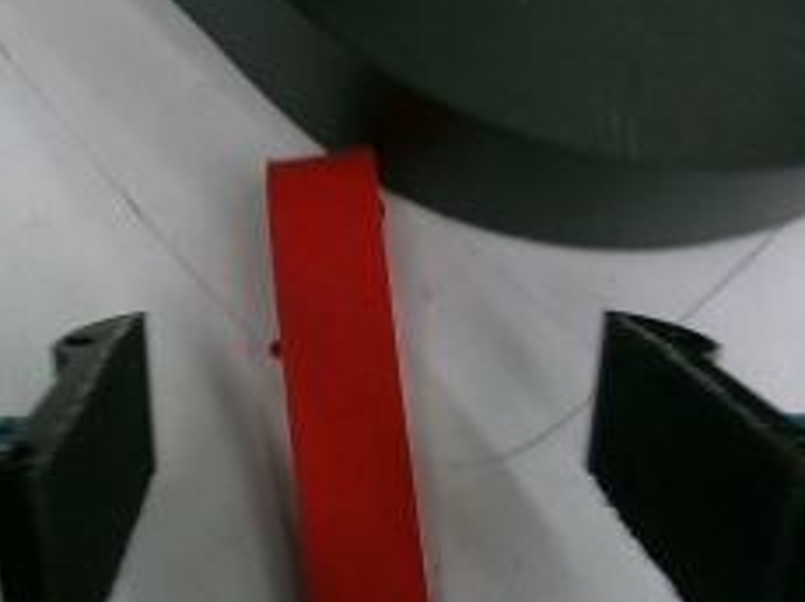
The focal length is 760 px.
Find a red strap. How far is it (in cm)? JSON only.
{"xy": [337, 334], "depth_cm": 10.6}
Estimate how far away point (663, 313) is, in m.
0.120
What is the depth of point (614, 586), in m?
0.109
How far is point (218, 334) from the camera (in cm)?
11.9
